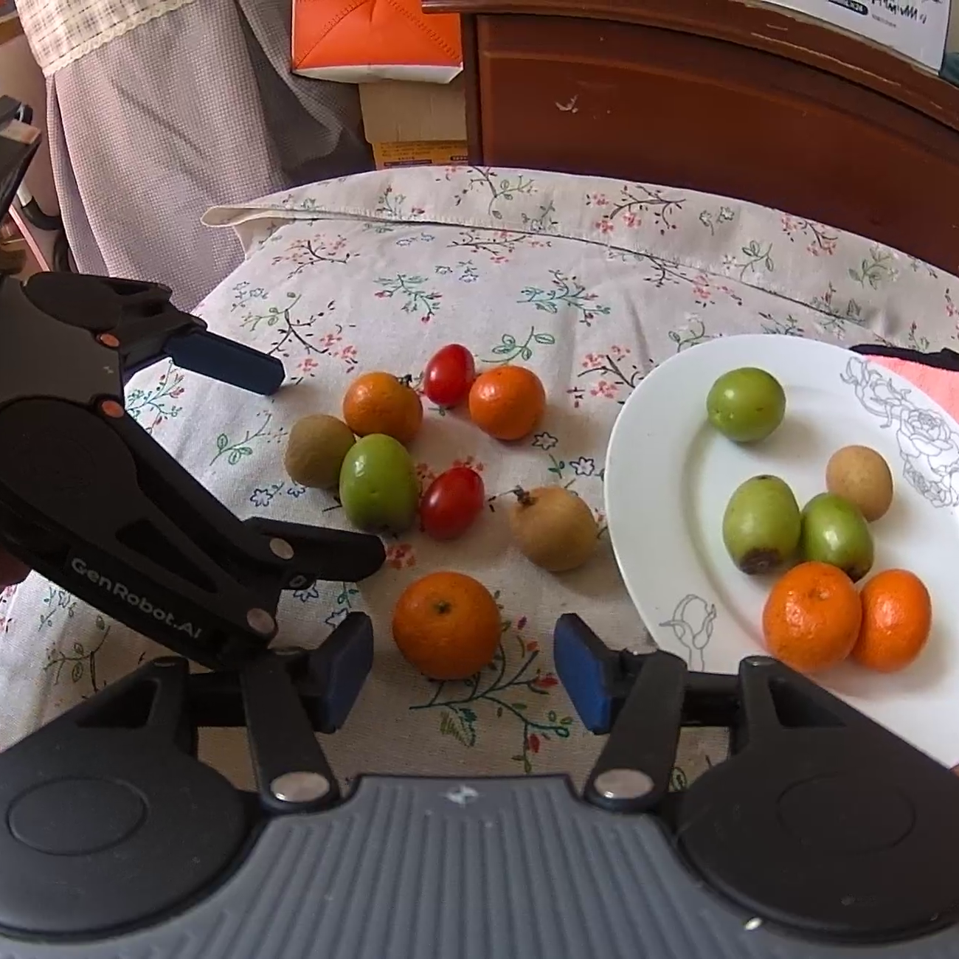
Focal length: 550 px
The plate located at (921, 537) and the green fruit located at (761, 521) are 4 in apart.
